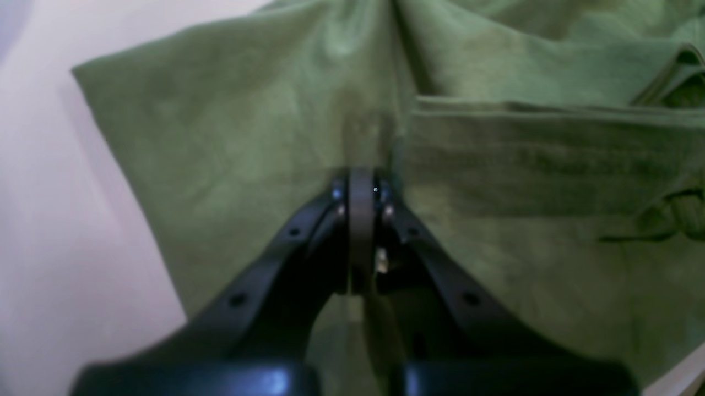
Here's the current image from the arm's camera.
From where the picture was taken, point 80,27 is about 13.0 cm away.
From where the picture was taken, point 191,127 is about 13.0 cm away.
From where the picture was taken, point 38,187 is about 13.0 cm away.
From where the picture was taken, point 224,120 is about 13.1 cm away.
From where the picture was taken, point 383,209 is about 9.7 cm away.
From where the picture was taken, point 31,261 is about 13.1 cm away.
